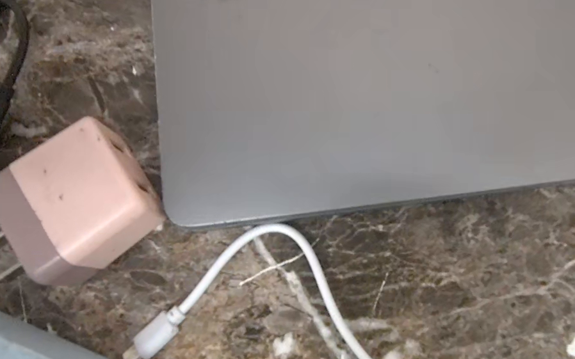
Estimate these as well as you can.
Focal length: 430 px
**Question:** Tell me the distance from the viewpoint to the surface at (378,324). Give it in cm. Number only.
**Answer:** 15.9

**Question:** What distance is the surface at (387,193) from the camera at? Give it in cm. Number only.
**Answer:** 15.7

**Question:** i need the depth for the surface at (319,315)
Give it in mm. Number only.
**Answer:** 163

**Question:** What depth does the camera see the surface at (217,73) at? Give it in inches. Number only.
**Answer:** 7.0

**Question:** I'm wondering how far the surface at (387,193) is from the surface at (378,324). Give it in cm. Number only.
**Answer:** 4.8

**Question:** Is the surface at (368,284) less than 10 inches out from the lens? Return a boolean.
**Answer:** true

